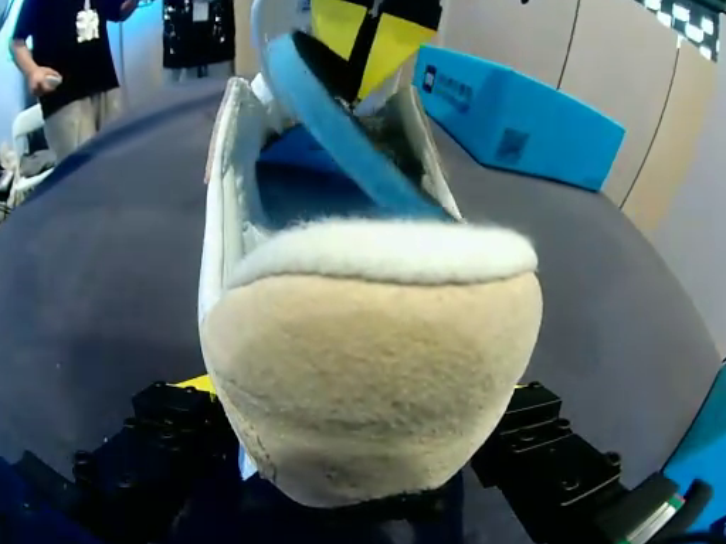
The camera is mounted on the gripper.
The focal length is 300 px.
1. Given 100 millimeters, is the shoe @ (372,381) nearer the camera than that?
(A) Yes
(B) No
A
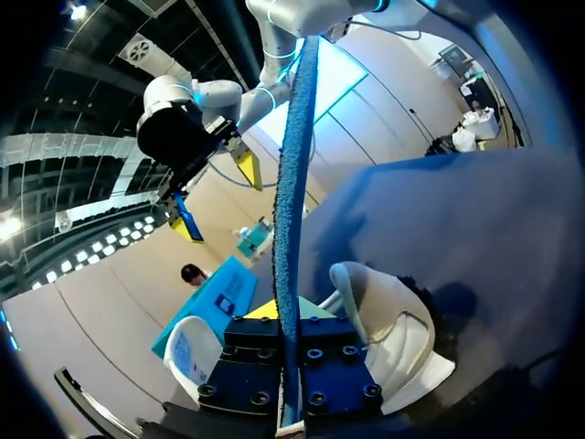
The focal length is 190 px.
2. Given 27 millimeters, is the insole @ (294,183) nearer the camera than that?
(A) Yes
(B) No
B
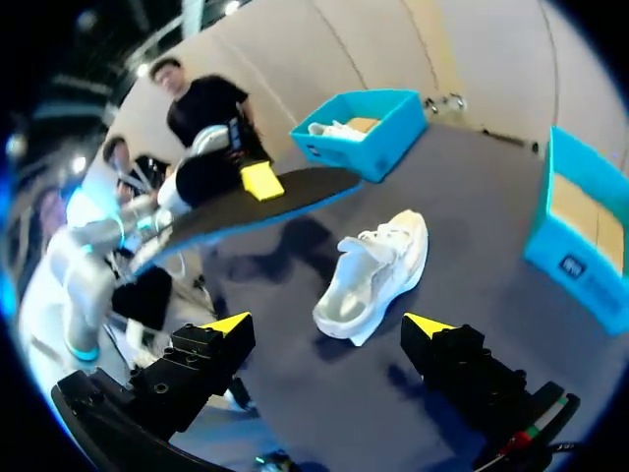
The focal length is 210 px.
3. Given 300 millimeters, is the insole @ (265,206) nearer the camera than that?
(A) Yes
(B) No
A
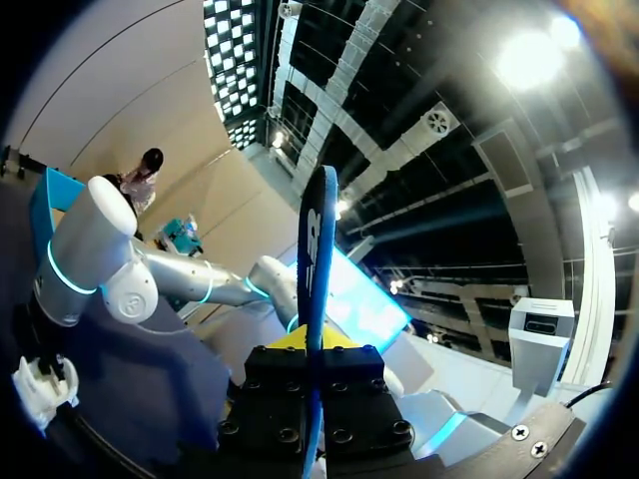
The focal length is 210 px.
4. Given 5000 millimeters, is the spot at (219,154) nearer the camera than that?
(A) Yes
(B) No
A
